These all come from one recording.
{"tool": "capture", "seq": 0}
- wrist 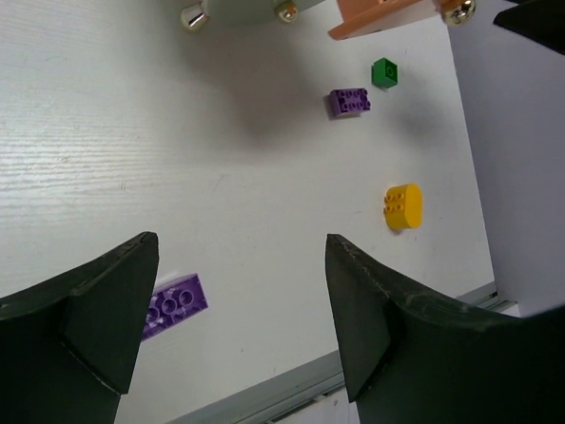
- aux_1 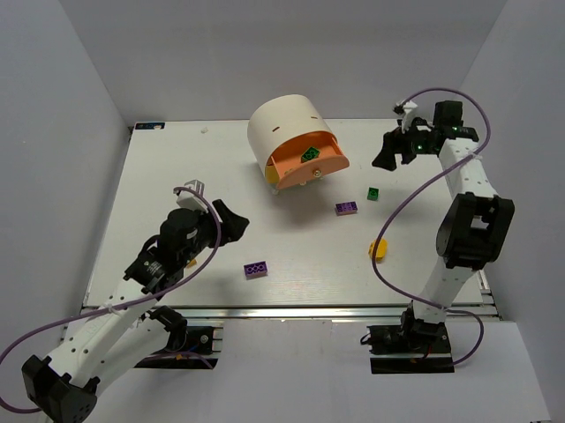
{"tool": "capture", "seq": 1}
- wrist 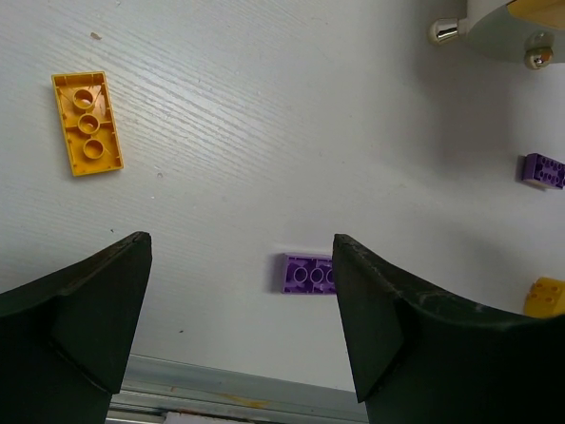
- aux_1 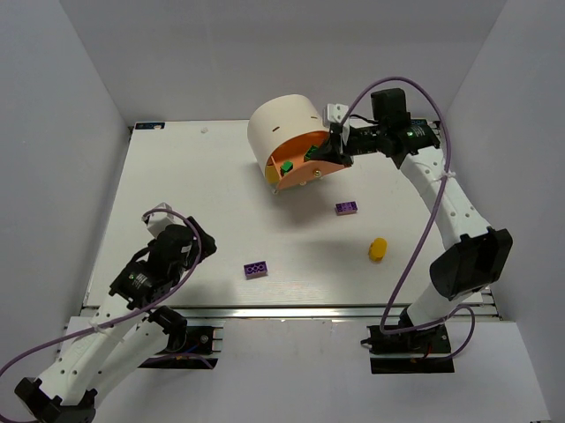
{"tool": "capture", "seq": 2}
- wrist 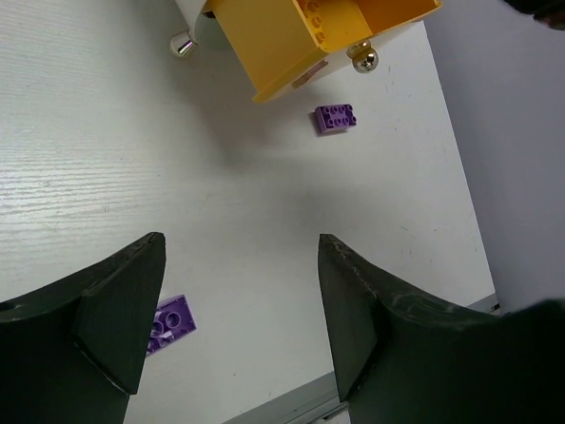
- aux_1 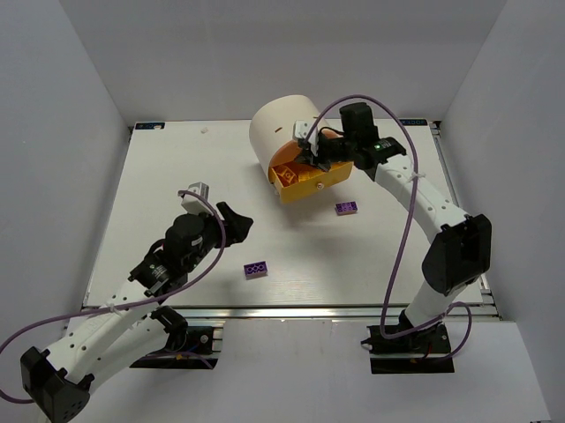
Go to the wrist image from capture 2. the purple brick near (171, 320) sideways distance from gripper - Left 6.2 centimeters.
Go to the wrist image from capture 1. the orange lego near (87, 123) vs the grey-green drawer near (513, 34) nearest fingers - The orange lego.
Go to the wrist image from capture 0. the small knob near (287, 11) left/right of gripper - Right.
